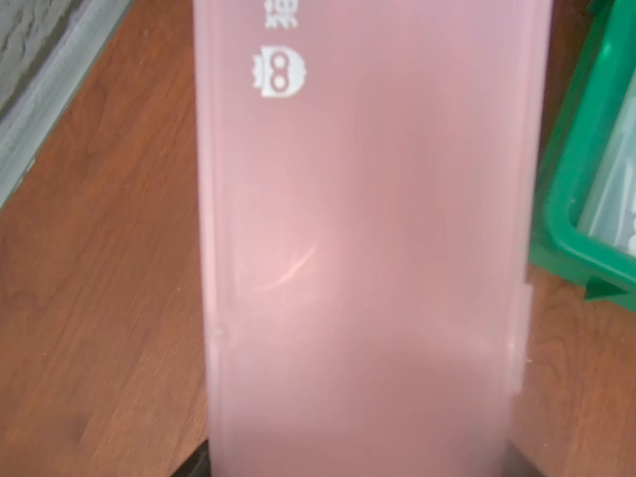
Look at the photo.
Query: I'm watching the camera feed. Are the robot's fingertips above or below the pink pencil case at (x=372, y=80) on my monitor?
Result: below
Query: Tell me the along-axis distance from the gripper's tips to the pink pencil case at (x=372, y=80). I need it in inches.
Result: 0.5
